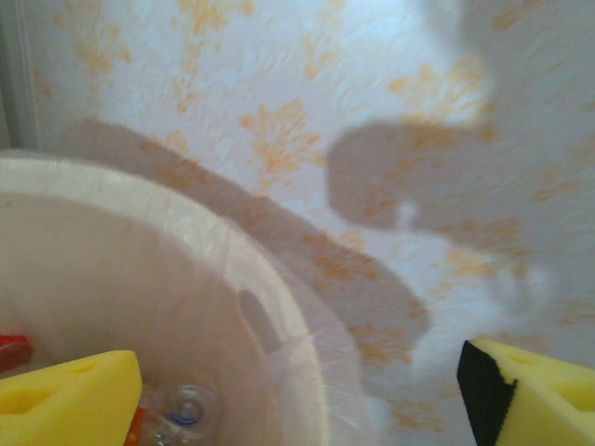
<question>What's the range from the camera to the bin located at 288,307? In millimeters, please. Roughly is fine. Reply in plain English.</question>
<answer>The bin located at 288,307 sits about 203 millimeters away.</answer>
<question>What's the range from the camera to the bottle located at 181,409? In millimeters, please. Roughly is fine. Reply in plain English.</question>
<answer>The bottle located at 181,409 sits about 243 millimeters away.</answer>
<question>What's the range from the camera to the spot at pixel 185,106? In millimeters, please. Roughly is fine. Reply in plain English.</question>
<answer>The spot at pixel 185,106 sits about 243 millimeters away.</answer>
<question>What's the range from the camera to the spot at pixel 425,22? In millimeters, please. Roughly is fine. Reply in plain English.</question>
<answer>The spot at pixel 425,22 sits about 171 millimeters away.</answer>
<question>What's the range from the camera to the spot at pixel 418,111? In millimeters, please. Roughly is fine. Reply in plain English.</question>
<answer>The spot at pixel 418,111 sits about 194 millimeters away.</answer>
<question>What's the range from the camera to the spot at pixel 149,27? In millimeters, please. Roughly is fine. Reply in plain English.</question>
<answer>The spot at pixel 149,27 sits about 221 millimeters away.</answer>
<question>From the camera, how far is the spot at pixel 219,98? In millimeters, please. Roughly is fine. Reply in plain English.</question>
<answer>231 millimeters, roughly.</answer>
